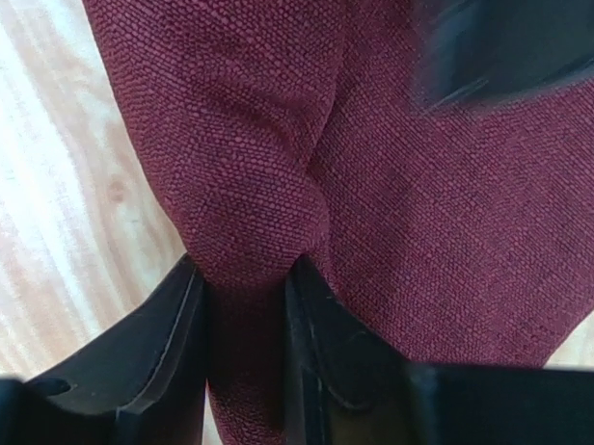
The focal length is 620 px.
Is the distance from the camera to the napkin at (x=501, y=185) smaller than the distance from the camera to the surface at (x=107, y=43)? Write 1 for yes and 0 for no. 0
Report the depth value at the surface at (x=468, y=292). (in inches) 6.7 inches
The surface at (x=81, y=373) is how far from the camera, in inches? 3.0 inches
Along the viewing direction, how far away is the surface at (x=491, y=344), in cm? 17.9 centimeters
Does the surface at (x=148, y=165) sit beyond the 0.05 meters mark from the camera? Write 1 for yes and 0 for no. 1
